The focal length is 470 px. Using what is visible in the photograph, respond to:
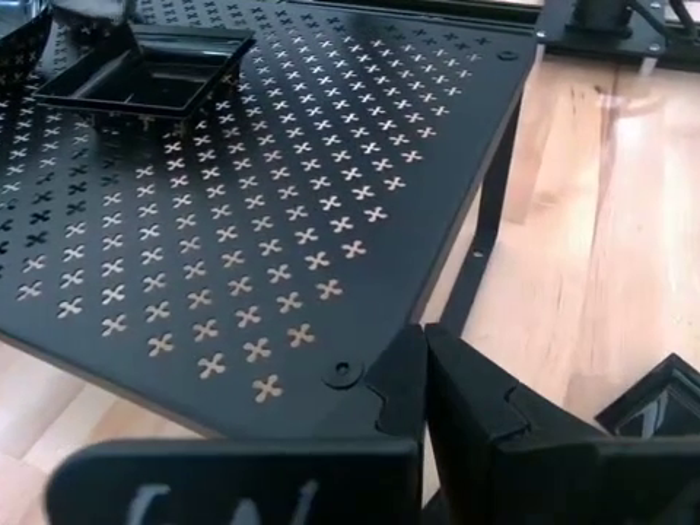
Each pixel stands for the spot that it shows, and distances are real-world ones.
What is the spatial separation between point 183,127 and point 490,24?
17.14 inches

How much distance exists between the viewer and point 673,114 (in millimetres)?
398

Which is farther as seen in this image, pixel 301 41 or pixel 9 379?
pixel 9 379

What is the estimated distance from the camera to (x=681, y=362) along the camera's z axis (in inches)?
9.17

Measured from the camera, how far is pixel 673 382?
22.9 cm

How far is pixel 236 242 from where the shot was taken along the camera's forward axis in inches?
5.81

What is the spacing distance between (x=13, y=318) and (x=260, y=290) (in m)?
0.07

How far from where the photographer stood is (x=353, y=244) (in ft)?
0.47

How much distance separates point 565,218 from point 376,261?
0.24 meters

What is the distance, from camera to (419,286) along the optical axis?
13.0cm

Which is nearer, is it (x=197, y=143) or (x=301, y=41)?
(x=197, y=143)

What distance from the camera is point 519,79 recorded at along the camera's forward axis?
0.20m

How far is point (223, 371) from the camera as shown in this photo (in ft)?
0.39

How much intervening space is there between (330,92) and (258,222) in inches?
3.20

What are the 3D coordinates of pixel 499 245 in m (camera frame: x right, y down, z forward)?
(0.103, -0.011, 0.318)

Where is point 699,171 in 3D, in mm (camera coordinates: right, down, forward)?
(273, -71, 349)

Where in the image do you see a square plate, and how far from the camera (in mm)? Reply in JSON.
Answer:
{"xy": [673, 409], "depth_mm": 223}

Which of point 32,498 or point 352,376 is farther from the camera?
point 32,498
